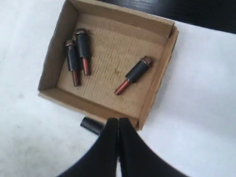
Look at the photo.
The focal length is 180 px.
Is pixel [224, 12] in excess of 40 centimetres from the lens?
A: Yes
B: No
B: No
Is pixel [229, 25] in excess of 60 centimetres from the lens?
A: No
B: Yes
A: No
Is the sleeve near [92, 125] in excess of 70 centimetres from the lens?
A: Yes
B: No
B: No
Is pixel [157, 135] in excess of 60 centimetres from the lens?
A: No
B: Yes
A: No
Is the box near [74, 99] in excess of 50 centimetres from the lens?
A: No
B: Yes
A: No
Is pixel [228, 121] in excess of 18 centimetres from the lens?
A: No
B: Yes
B: Yes
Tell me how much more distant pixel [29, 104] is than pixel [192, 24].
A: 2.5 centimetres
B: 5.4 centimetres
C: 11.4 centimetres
B: 5.4 centimetres
